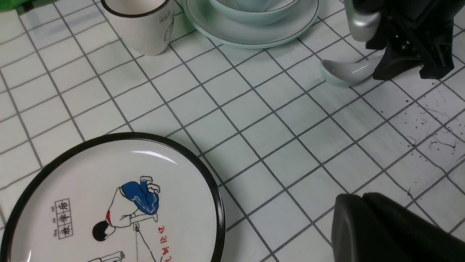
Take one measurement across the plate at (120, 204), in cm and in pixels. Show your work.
Physical size ≈ 18.1 cm
Edge pixels: (20, 197), (220, 197)
Size in the image = 220 − 20 = 200 px
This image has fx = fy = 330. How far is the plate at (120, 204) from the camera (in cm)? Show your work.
Distance = focal length × physical size ÷ size in the image = 330 × 18.1 ÷ 200 = 29.9 cm
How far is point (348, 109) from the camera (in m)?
0.375
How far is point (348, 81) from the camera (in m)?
0.392
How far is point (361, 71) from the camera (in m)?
0.400
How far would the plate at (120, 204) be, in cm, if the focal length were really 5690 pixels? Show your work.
Distance = focal length × physical size ÷ size in the image = 5690 × 18.1 ÷ 200 = 514.9 cm
